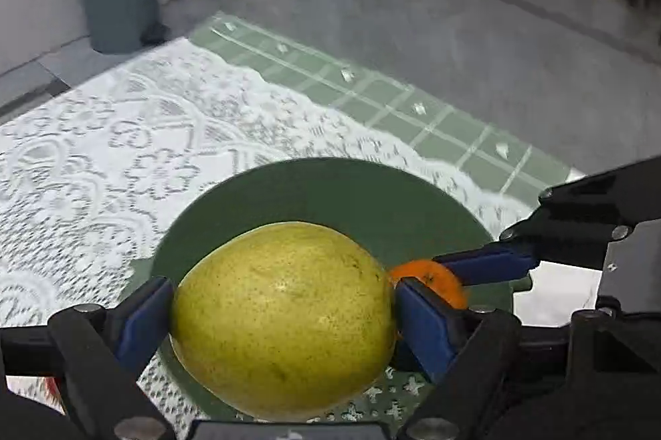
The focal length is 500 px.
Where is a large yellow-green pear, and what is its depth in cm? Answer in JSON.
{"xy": [284, 319], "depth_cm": 12.0}
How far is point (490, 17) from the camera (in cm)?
173.0
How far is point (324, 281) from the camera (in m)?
0.13
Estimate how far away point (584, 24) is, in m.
1.76
